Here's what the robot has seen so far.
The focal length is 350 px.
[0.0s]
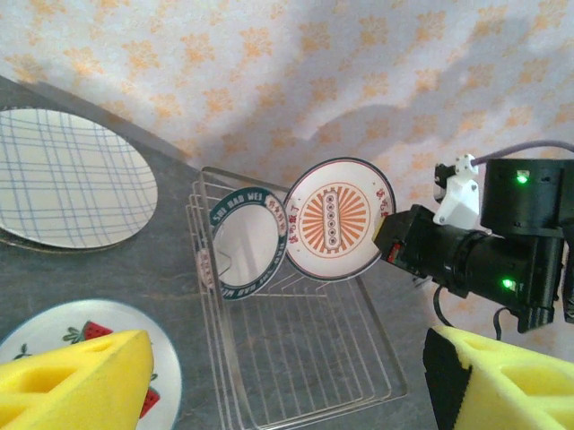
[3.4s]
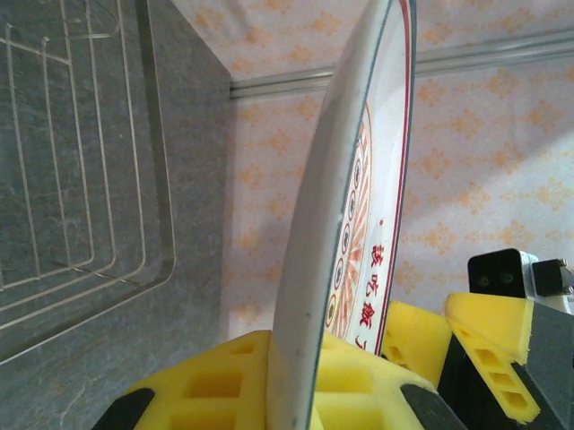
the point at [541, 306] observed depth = 17 cm
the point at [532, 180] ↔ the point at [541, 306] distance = 55 cm
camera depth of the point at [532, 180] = 61 cm
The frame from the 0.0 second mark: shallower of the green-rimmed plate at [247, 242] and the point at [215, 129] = the green-rimmed plate at [247, 242]
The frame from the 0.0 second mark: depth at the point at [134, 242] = 54 cm
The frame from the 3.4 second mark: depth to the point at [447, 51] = 65 cm
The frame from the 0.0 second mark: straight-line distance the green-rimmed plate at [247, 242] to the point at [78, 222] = 24 cm
